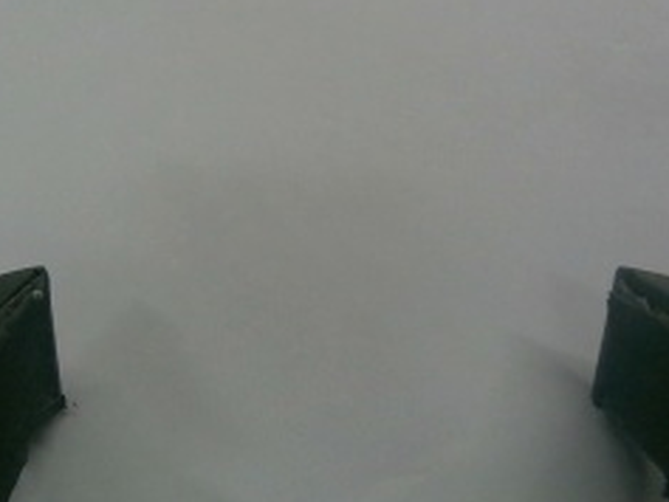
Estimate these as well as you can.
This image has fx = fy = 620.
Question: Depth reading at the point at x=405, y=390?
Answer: 12 centimeters

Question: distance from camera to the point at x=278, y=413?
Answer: 11 centimeters

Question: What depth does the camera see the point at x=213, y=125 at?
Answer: 15 centimeters

